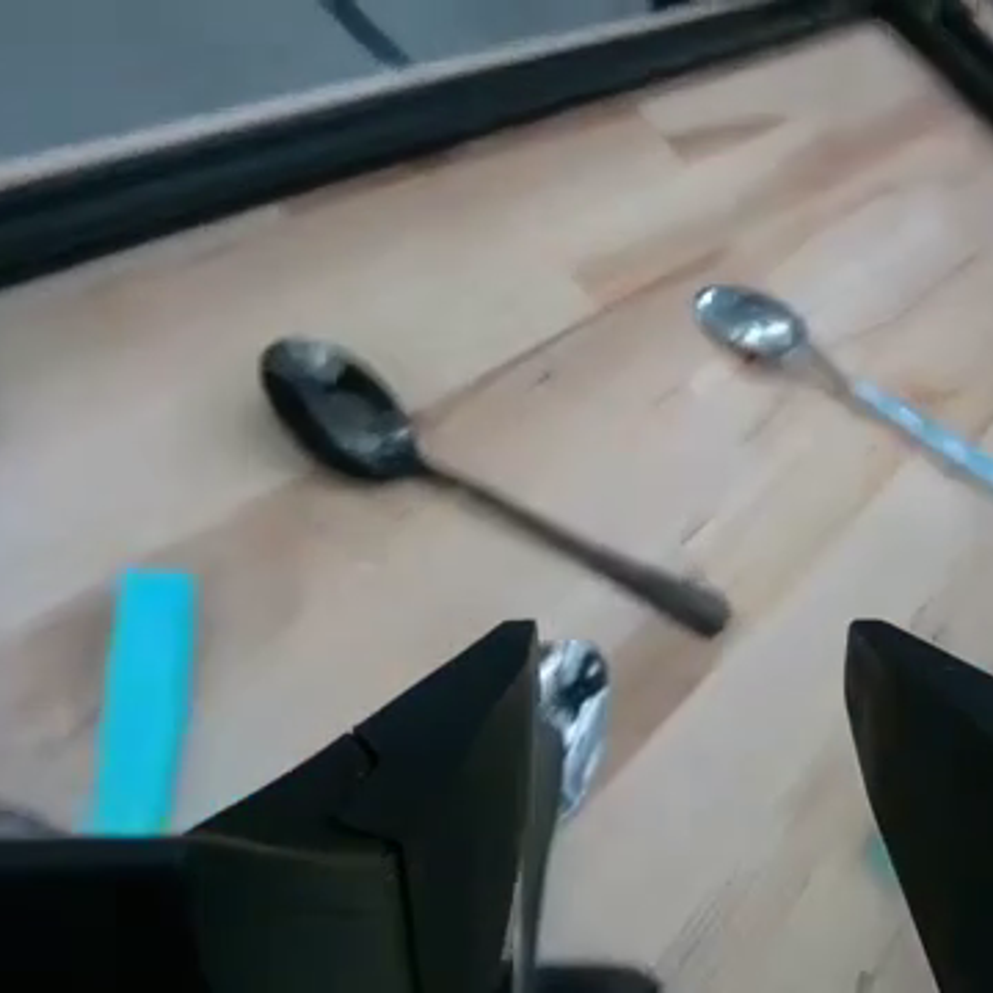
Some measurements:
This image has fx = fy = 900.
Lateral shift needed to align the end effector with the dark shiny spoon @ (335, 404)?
From here, 4 inches to the left.
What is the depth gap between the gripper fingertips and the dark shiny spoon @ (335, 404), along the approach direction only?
About 6 inches.
